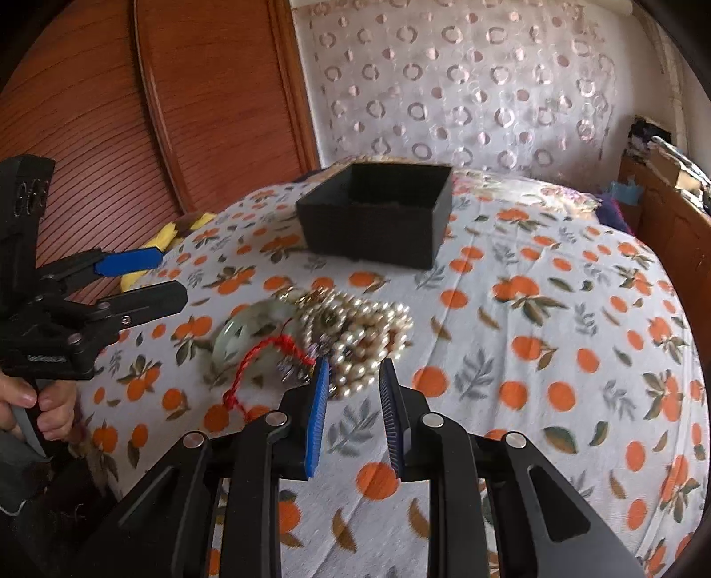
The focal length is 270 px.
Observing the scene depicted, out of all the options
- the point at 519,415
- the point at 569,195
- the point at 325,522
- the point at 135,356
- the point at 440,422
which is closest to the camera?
the point at 440,422

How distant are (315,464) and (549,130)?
85.61 inches

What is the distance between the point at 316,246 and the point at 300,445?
0.22 m

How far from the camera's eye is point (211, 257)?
12.35 inches

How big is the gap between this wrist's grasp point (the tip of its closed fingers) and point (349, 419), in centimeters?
3.5

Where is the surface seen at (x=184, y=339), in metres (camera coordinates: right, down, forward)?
(-0.152, 0.035, 0.211)

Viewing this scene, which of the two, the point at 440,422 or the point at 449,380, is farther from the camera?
the point at 449,380

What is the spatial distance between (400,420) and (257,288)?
20.5 cm

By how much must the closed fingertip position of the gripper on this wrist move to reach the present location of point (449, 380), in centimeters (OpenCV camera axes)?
(5.6, 1.2, 2.3)

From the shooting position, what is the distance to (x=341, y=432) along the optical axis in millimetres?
139

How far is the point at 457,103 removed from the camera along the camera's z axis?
1.46 metres

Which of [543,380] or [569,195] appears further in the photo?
[569,195]

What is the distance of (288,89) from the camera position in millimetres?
1004

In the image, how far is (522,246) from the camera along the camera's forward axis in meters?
0.23

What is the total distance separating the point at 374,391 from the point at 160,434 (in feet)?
0.52

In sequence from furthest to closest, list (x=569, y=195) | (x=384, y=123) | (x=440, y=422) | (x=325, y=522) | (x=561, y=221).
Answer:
1. (x=384, y=123)
2. (x=569, y=195)
3. (x=561, y=221)
4. (x=325, y=522)
5. (x=440, y=422)

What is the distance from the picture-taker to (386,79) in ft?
5.02

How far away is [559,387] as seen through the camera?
0.13 m

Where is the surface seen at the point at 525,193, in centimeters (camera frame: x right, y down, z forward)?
(71.9, -45.0, 92.6)

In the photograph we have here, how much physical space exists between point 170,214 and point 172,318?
74.8 cm

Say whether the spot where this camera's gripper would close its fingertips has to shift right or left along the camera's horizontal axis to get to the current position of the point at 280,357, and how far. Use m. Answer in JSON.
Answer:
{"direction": "left", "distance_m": 0.053}

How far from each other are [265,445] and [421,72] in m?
2.18

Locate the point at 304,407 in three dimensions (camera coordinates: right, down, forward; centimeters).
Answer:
(-1.7, 3.6, 8.6)

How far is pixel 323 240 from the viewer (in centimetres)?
25.5

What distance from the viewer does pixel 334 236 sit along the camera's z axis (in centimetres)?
24.5

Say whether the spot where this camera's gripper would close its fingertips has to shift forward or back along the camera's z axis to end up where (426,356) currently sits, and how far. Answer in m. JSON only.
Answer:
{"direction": "forward", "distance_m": 0.038}

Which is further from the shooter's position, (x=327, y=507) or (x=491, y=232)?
(x=491, y=232)
